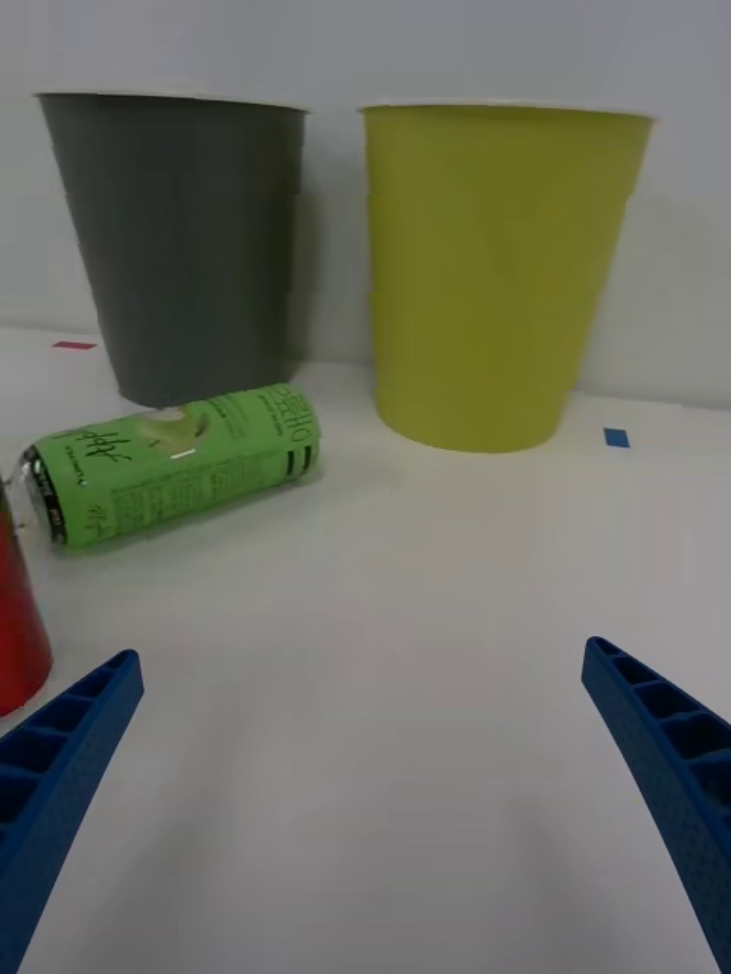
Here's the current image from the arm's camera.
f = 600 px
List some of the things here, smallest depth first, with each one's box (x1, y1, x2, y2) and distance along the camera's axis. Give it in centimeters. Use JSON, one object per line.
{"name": "green can", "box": [17, 384, 320, 548], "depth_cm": 31.9}
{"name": "yellow-green bin", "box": [362, 105, 653, 452], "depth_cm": 37.2}
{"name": "dark gray bin", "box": [40, 93, 305, 406], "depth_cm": 42.1}

